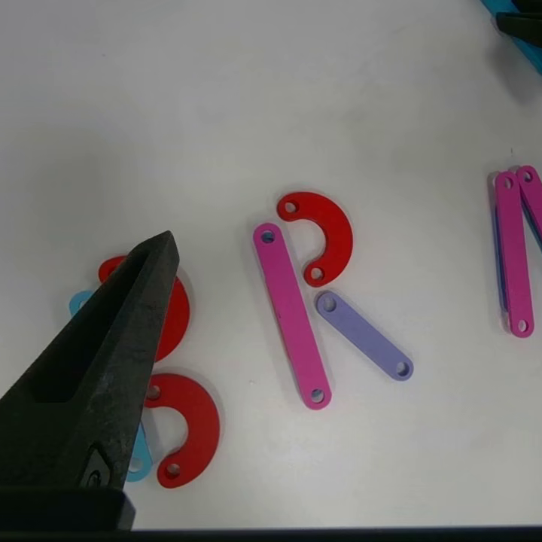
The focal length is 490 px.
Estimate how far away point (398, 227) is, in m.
0.368
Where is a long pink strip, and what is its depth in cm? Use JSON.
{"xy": [512, 249], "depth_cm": 37.6}
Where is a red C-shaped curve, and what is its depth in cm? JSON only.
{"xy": [304, 205], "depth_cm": 34.7}
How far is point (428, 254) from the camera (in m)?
0.371
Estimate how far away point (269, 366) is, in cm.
33.3
